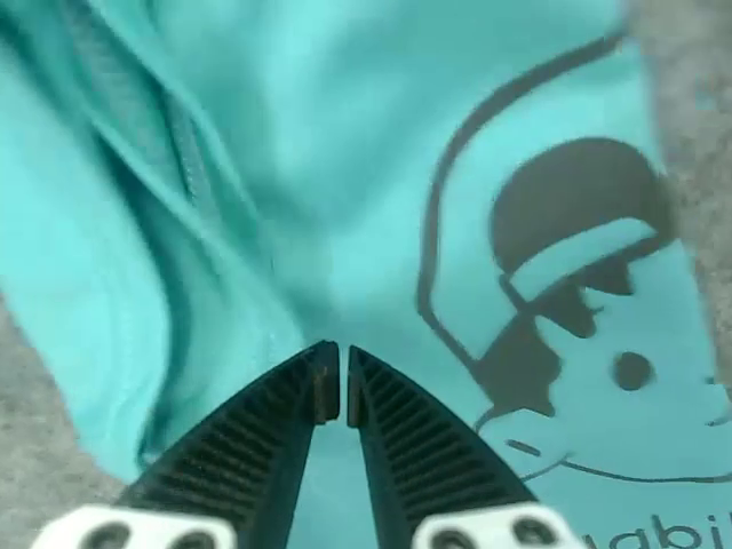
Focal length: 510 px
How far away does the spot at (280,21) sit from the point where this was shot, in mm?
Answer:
It's roughly 102 mm from the lens.
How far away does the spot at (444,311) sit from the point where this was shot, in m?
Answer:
The camera is 0.128 m from the spot at (444,311).
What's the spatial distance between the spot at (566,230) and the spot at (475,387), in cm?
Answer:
Around 4.7 cm, point to point.
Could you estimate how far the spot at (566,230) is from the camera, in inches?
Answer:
Roughly 4.6 in from the viewpoint.
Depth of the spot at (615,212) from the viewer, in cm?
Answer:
The depth is 11.4 cm.
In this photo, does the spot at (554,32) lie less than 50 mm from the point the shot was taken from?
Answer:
nope
